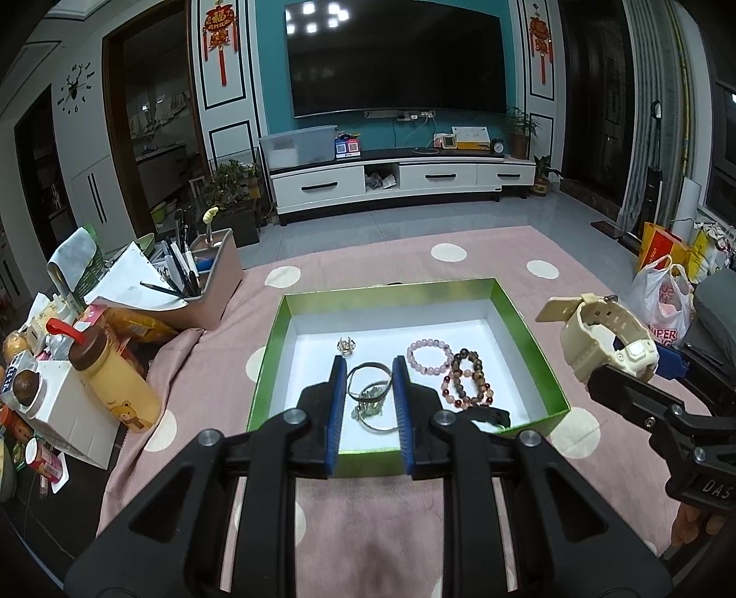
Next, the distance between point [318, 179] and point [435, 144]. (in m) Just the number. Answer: 0.98
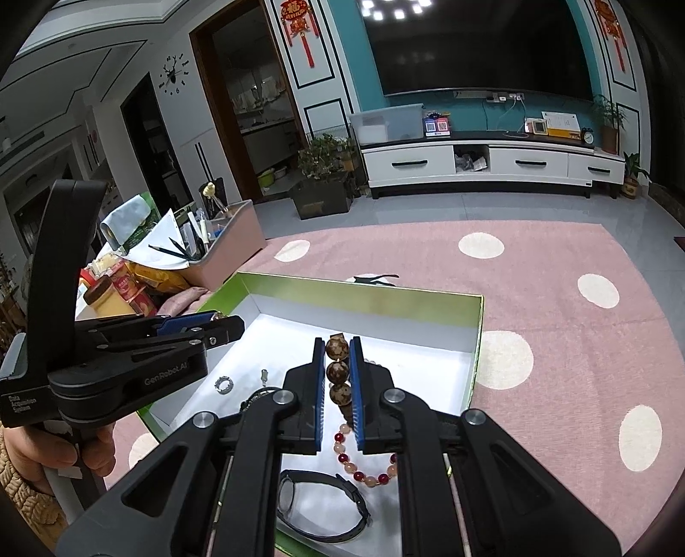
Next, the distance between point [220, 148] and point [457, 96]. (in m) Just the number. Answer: 2.21
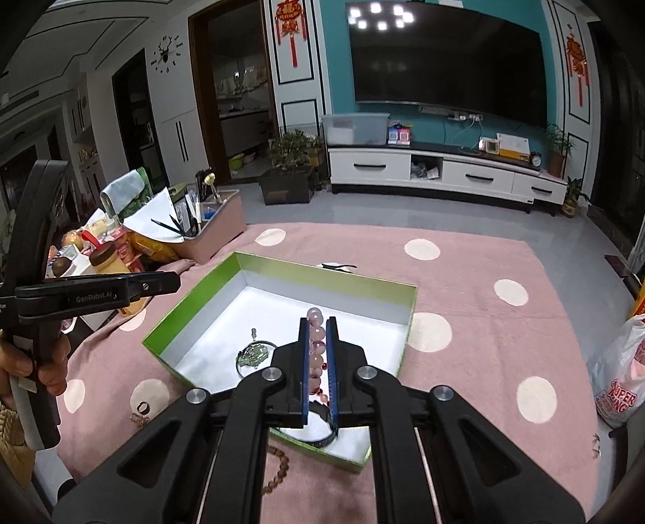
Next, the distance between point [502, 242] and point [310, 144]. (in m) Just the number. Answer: 1.74
